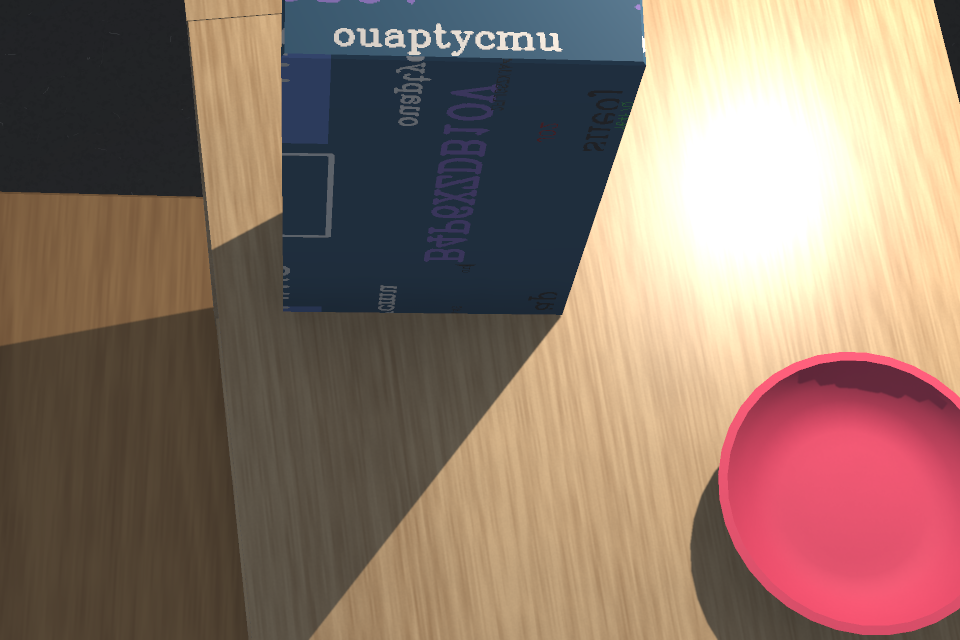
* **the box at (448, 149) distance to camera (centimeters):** 57
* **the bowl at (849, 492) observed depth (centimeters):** 67
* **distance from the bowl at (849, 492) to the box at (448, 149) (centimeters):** 19
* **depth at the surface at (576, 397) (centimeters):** 67
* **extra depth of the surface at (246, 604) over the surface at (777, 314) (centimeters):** 24
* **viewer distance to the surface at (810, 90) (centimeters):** 72
